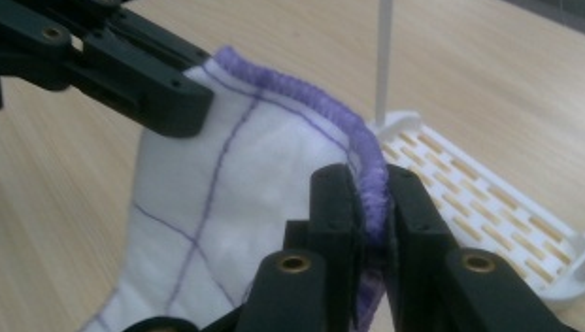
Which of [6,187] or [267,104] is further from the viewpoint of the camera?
[6,187]

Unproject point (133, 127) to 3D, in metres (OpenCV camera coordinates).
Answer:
(-0.131, -0.032, 0.349)

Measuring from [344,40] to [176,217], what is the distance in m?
0.292

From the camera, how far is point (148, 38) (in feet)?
0.451

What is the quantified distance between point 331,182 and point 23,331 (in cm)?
24.3

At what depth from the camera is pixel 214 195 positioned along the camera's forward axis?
0.497 ft

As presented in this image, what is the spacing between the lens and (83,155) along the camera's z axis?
33.2 centimetres

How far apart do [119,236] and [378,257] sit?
0.237m

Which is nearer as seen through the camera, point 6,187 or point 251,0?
point 6,187

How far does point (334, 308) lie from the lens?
75 mm

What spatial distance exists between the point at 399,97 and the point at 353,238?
291 millimetres

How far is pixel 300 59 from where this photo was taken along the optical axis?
39.0 cm

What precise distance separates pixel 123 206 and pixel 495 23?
38.7cm

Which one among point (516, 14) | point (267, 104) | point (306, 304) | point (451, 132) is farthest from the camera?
point (516, 14)

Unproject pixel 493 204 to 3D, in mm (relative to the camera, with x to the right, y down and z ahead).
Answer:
(130, 25, 256)

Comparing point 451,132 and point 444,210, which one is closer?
point 444,210

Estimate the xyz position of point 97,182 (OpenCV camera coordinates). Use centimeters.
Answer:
(-14.4, 1.2, 31.4)

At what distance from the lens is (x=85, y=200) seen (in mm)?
304

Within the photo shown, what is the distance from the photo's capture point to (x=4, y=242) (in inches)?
11.29

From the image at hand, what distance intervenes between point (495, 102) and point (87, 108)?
34.9 centimetres

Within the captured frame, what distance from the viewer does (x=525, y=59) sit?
1.204 feet

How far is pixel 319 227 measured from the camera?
75mm

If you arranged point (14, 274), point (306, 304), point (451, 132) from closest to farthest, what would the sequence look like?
1. point (306, 304)
2. point (14, 274)
3. point (451, 132)
